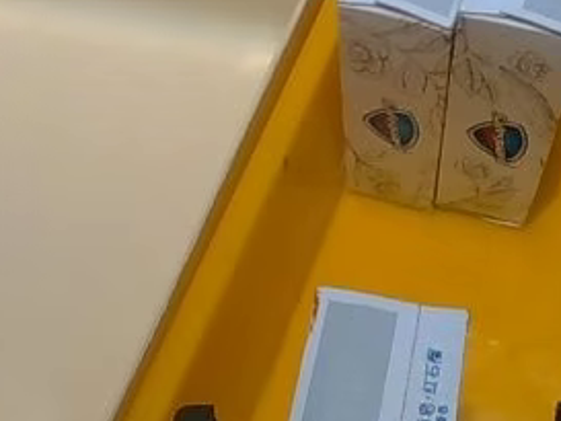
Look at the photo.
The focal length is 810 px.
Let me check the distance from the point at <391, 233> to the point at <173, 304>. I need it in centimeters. 11.3 centimeters
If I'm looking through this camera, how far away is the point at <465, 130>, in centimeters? 26.2 centimeters
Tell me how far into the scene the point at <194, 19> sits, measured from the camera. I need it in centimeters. 37.8 centimeters
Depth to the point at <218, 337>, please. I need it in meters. 0.229 meters
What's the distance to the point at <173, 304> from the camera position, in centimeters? 22.0 centimeters
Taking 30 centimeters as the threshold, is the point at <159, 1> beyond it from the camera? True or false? True
